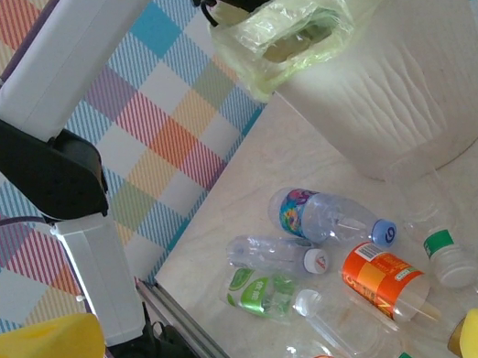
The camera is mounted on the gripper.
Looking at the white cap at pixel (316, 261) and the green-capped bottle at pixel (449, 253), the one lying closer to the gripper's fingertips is the green-capped bottle.
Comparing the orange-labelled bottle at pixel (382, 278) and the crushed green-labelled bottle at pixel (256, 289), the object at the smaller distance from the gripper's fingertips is the orange-labelled bottle.
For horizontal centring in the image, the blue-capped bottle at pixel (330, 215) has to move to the left.
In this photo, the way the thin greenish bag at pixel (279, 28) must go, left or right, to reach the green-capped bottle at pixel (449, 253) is right.
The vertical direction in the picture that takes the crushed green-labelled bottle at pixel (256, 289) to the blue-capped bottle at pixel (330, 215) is up.
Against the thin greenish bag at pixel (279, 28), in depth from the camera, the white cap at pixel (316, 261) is farther.
